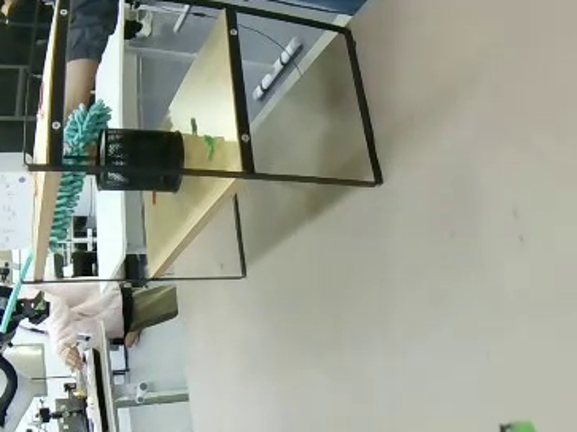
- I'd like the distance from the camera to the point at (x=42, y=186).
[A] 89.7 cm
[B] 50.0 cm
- B
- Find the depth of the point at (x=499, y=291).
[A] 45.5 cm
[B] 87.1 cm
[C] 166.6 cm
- A
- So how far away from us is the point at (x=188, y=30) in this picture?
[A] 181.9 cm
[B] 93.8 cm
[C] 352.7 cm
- C
